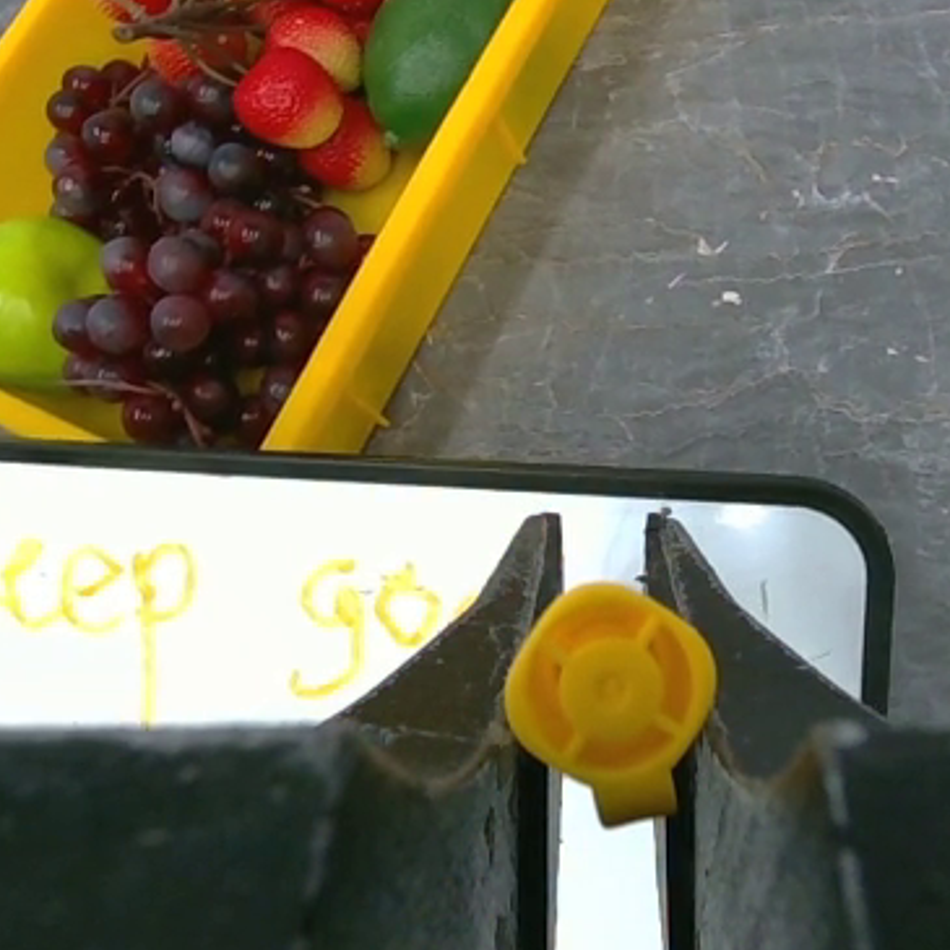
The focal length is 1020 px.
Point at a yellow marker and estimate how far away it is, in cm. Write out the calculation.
Position in the image: (610, 693)
Edge pixels: (568, 775), (675, 614)
Apparent size = sqrt((675 - 568)^2 + (775 - 614)^2) = 193 px
Actual size: about 1.6 cm
Depth = focal length * actual size / apparent size = 1020 * 1.6 / 193 = 8.5 cm
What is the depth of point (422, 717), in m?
0.081
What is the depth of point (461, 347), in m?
0.411
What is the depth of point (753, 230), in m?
0.400
